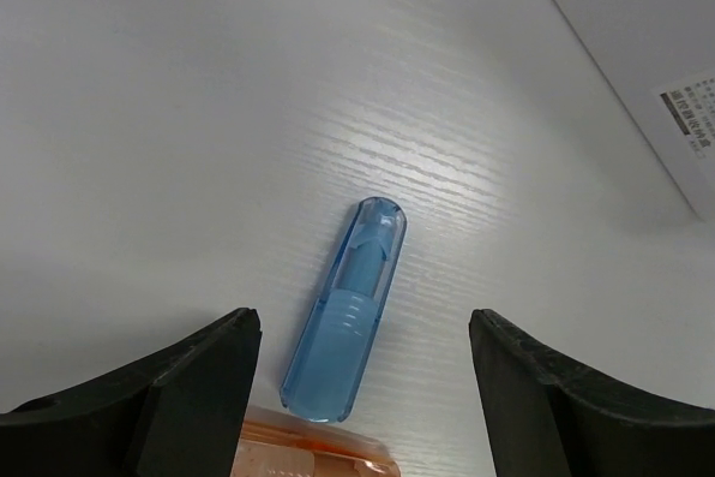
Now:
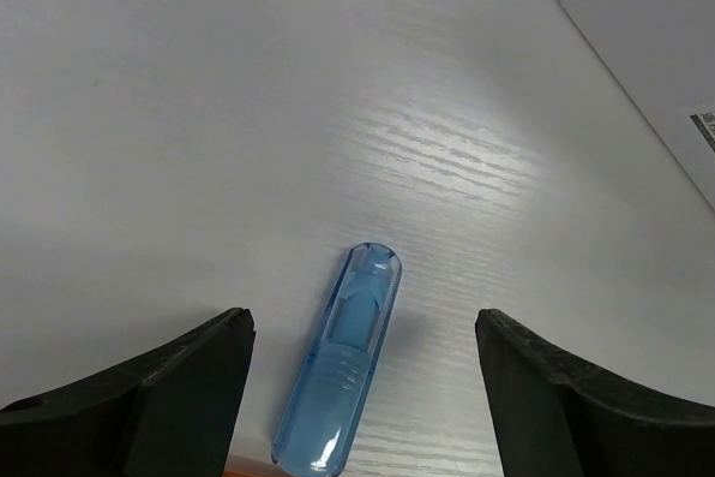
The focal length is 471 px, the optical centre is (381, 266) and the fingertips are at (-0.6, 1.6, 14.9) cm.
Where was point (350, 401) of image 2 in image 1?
[358, 348]
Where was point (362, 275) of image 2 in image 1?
[371, 227]
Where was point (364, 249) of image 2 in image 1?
[372, 202]
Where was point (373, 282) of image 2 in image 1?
[381, 233]
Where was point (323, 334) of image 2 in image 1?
[333, 281]
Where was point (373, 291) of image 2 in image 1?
[381, 241]
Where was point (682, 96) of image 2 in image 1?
[654, 75]
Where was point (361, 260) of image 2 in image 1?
[370, 212]
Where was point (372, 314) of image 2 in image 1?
[379, 263]
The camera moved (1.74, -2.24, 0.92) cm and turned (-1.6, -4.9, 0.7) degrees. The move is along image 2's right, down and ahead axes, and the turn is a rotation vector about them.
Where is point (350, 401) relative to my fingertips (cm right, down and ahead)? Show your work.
In image 1: (358, 348)
Lens distortion: small
Corrected for the turn = (358, 348) rotated by (1.6, 4.9, -0.7) degrees = (399, 334)
Shift in y = 334 - 401 = -67 px
Pixels from centre = 334 - 266 = 68 px
Depth = (focal length * move down - pixels from centre * move ahead) / shift = (471 * (-2.24) - 68 * 0.92) / (-67) = (-1055.04 - 62.56) / (-67) = -1117.6 / (-67) = 16.7 cm
Right of the camera = (x - centre x) * depth / focal length = (350 - 381) * 16.7 / 471 = -1.1 cm
Down from the camera = (y - centre y) * depth / focal length = (401 - 266) * 16.7 / 471 = 4.8 cm
From the fingertips = (right, down, depth) - fingertips = (-1.1, 4.8, 16.7) - (-0.6, 1.6, 14.9) = (-0.5, 3.2, 1.8) cm
Between the fingers? no
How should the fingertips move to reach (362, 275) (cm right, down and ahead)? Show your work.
In image 1: (371, 227)
Lens distortion: small
Corrected for the turn = (371, 227) rotated by (1.6, 4.9, -0.7) degrees = (411, 214)
Shift in y = 214 - 275 = -61 px
Pixels from centre = 214 - 266 = -52 px
Depth = (focal length * move down - pixels from centre * move ahead) / shift = (471 * (-2.24) - (-52) * 0.92) / (-61) = (-1055.04 - (-47.84)) / (-61) = -1007.2 / (-61) = 16.5 cm
Right of the camera = (x - centre x) * depth / focal length = (362 - 381) * 16.5 / 471 = -0.7 cm
Down from the camera = (y - centre y) * depth / focal length = (275 - 266) * 16.5 / 471 = 0.3 cm
From the fingertips = (right, down, depth) - fingertips = (-0.7, 0.3, 16.5) - (-0.6, 1.6, 14.9) = (-0.1, -1.3, 1.6) cm
Between the fingers? no
